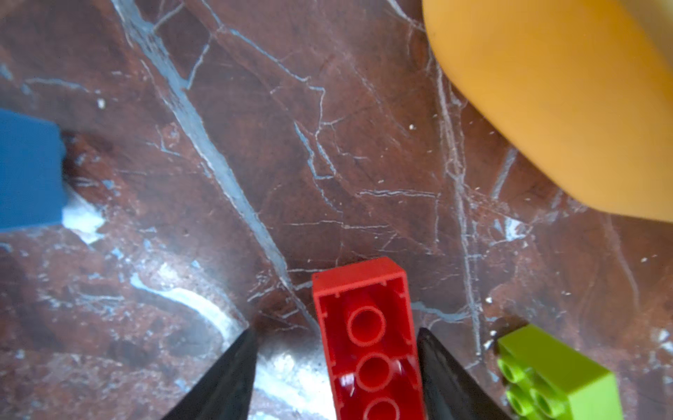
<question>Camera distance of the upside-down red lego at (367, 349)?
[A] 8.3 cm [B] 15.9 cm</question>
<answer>A</answer>
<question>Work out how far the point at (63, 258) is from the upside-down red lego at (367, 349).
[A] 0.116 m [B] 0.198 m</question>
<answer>A</answer>
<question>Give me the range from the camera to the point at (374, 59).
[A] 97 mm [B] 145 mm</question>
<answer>A</answer>
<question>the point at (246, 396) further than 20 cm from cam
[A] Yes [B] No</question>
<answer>B</answer>
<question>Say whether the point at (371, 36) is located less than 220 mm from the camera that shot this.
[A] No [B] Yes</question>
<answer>B</answer>
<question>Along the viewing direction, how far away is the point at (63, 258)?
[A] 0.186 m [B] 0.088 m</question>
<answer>B</answer>
